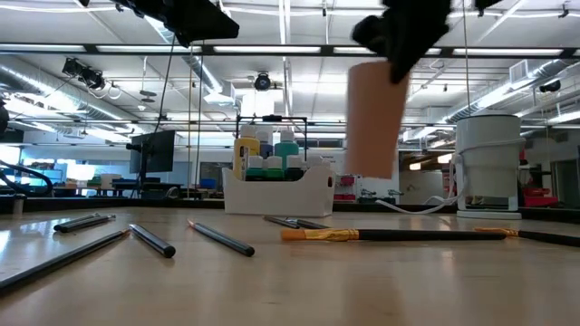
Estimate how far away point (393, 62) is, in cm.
32.8
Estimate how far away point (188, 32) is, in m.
0.452
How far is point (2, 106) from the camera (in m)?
0.414
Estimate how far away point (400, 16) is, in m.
0.318
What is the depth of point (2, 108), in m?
0.411
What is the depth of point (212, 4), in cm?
41.5
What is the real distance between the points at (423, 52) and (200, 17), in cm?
29.5
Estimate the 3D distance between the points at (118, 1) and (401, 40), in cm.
38.1
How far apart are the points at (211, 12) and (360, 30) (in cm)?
20.9
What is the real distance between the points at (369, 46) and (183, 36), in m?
0.317
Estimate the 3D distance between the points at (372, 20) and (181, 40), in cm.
30.1
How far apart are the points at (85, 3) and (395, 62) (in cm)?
42.1
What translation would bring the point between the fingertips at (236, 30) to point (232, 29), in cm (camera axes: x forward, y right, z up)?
-1.7, -0.4, -0.6
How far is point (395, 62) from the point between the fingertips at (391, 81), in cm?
2.0
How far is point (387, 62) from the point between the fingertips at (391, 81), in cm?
2.4
